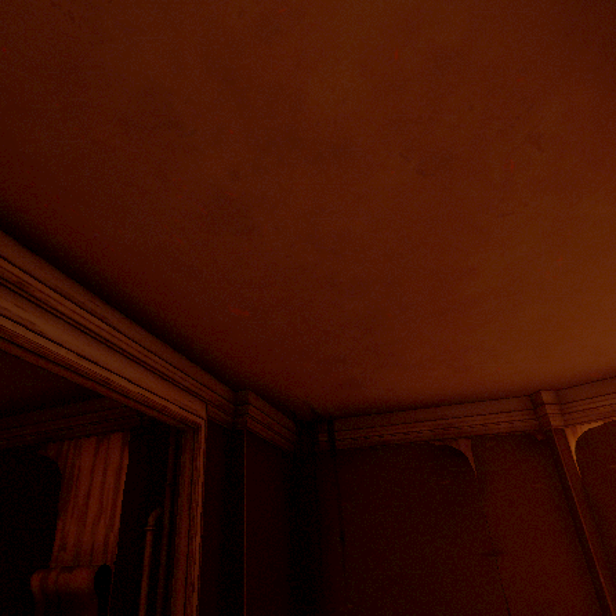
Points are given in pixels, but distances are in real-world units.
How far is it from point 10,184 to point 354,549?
6.32 m

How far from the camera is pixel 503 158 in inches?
117

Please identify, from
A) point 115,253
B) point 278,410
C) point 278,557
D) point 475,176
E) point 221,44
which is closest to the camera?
point 221,44

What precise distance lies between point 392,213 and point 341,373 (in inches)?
115

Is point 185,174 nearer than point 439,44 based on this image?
No

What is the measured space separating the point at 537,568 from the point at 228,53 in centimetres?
684

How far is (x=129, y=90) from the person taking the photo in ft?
7.67

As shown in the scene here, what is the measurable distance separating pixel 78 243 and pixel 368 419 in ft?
17.7

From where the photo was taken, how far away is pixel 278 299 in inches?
164

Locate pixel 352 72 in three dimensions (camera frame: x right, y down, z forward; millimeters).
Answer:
(217, -1202, 2395)

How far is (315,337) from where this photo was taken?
4872 millimetres

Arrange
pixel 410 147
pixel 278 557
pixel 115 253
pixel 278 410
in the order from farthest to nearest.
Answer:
pixel 278 410 → pixel 278 557 → pixel 115 253 → pixel 410 147

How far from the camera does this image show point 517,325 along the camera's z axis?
16.2 ft

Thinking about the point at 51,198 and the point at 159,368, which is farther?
the point at 159,368

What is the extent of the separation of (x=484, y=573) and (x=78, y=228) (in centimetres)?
647

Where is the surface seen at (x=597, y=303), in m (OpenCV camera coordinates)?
(2.81, -0.03, 4.64)

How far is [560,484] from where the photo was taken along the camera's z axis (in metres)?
6.33

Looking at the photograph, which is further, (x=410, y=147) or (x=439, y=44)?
(x=410, y=147)

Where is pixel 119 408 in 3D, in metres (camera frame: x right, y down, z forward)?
(-2.60, 1.38, 5.78)

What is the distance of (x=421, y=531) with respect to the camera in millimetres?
6386

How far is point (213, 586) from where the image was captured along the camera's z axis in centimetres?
466

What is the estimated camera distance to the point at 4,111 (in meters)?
2.35

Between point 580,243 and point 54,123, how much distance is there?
12.7ft
